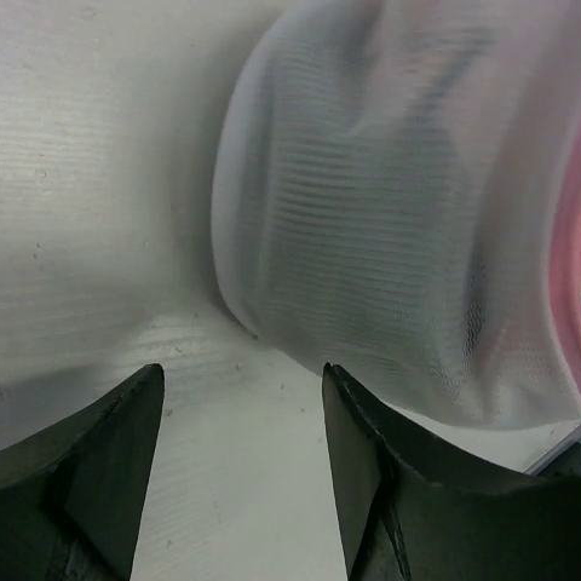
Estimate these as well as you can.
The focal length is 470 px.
[request] Is the bag near (435, 164) right of the gripper or left of it?
[reply] right
[request] What's the forward offset of the bag near (435, 164) from the fingertips along the tool axis?
[reply] 2.5 cm
